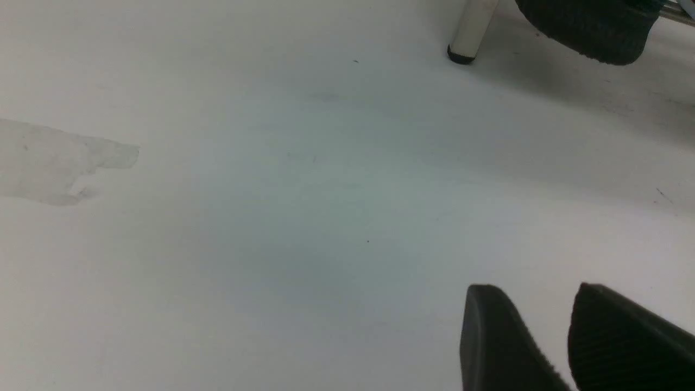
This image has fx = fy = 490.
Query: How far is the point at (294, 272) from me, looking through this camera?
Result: 0.233 meters
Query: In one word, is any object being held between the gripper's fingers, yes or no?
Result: No
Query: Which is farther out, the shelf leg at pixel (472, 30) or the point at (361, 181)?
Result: the shelf leg at pixel (472, 30)
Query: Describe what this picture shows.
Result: A view down onto a pale, slightly marked floor, with dark gripper fingers at the lower right and a light-coloured leg beside a dark rounded object at the upper right.
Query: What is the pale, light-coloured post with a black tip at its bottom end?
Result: A leg with a black foot
